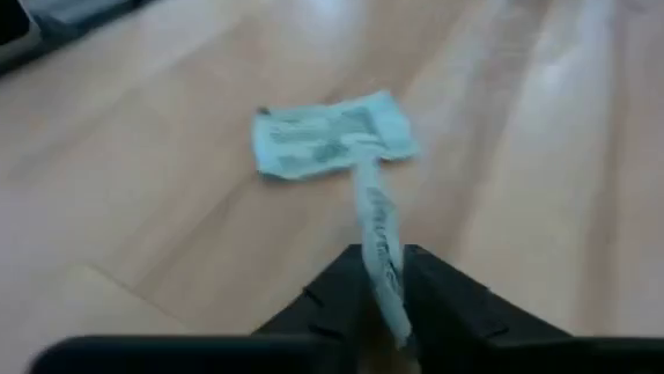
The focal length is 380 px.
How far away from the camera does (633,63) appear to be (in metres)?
0.20

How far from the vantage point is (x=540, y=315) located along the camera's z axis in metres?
0.10

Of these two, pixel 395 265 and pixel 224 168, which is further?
pixel 224 168

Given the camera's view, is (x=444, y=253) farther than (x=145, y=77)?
No

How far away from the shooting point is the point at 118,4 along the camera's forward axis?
189 millimetres

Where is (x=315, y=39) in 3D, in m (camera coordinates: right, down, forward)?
(-0.008, -0.072, 0.185)

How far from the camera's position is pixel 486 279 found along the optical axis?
0.11 metres

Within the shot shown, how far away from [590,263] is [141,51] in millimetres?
194

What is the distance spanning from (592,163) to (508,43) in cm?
8.8

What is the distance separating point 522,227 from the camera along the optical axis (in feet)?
0.41

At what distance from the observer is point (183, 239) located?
0.367 ft

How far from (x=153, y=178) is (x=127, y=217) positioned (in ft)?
0.05

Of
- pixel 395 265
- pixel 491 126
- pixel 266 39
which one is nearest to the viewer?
pixel 395 265

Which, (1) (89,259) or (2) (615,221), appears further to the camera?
(2) (615,221)

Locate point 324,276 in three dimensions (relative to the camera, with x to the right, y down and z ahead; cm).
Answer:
(-0.2, 1.9, 8.1)

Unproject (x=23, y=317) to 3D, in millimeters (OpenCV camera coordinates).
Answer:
(-77, 33, 95)

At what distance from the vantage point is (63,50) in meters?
0.16

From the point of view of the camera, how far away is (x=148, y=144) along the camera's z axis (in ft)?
0.44

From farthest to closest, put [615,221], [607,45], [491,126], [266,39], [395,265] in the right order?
[607,45] > [266,39] > [491,126] > [615,221] > [395,265]

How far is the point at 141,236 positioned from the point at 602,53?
24.4 cm

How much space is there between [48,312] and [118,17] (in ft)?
0.47

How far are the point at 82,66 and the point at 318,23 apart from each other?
10.9 centimetres

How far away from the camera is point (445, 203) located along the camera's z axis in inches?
5.03
